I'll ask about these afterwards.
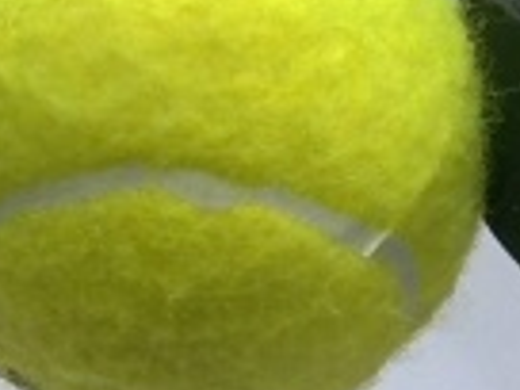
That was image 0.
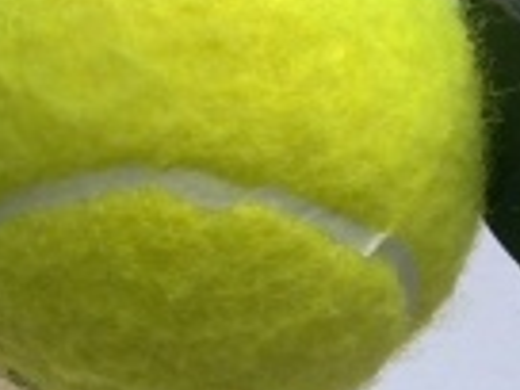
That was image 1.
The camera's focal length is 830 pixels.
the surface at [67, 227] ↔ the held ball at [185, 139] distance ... 1.5 cm.
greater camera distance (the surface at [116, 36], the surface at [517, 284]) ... The surface at [517, 284].
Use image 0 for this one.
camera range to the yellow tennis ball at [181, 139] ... 8.1 cm.
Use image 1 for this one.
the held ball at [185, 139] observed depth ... 8.1 cm.
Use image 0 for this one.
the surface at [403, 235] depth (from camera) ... 9.2 cm.
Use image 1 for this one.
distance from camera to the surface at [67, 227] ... 8.4 cm.
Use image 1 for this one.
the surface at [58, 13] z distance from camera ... 8.3 cm.
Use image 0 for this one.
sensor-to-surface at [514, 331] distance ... 39.3 cm.
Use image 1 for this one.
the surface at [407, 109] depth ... 9.0 cm.
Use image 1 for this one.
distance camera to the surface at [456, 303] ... 35.9 cm.
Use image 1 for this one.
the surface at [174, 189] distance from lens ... 8.2 cm.
